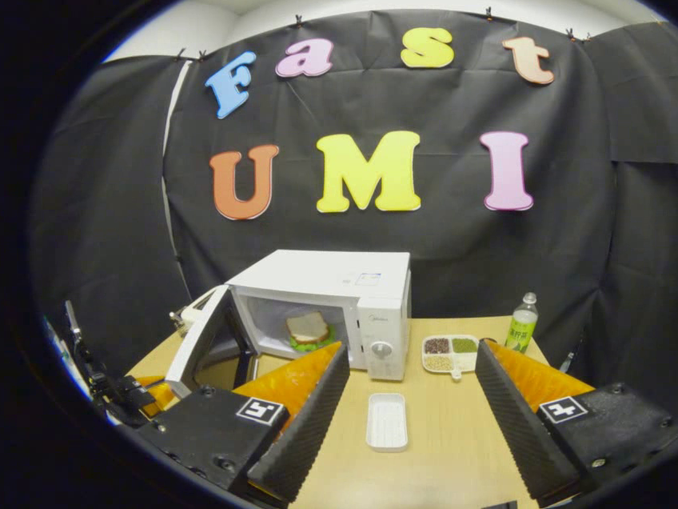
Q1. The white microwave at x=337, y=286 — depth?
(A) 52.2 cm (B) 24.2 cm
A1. (A) 52.2 cm

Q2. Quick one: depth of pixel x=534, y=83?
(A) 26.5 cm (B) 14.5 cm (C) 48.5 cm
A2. (C) 48.5 cm

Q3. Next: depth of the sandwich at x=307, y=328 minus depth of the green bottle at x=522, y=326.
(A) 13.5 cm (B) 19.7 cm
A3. (B) 19.7 cm

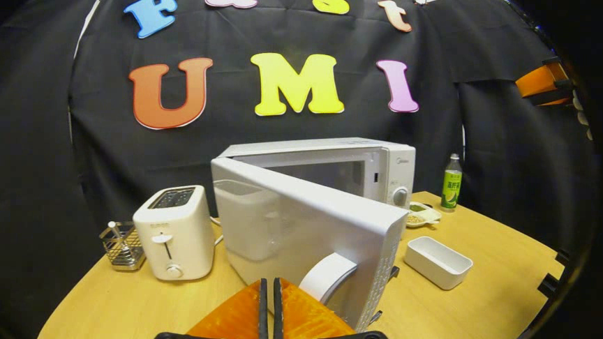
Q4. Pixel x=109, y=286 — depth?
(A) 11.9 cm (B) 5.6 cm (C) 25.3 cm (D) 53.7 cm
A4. (C) 25.3 cm

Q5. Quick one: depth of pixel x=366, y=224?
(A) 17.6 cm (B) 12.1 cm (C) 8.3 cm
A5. (B) 12.1 cm

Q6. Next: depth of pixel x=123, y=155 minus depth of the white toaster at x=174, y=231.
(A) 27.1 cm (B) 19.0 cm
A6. (A) 27.1 cm

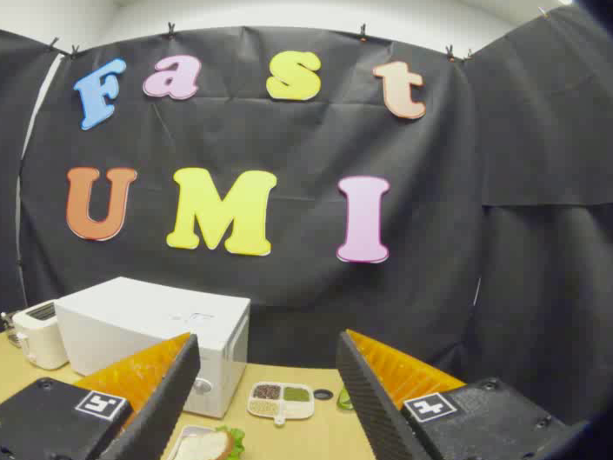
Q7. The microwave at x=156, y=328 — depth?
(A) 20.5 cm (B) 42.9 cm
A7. (B) 42.9 cm

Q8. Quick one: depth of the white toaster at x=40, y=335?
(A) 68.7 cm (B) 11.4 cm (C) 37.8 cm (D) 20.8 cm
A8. (C) 37.8 cm

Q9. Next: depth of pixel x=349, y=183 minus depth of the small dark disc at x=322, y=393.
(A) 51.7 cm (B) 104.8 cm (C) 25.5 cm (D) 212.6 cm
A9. (C) 25.5 cm

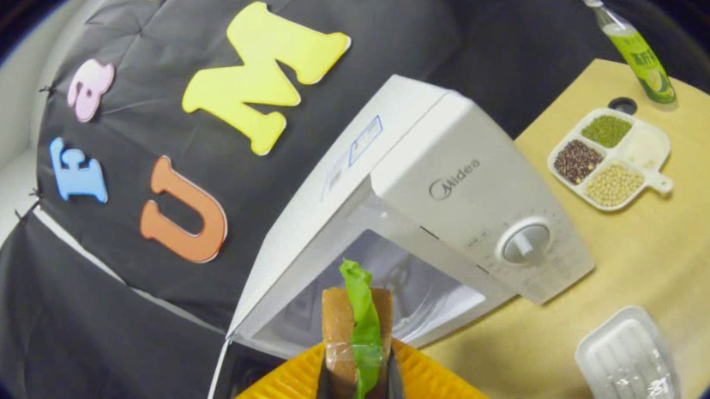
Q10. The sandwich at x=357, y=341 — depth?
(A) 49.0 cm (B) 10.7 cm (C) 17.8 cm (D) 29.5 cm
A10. (B) 10.7 cm

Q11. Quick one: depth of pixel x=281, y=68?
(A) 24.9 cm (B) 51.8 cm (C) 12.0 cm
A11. (B) 51.8 cm

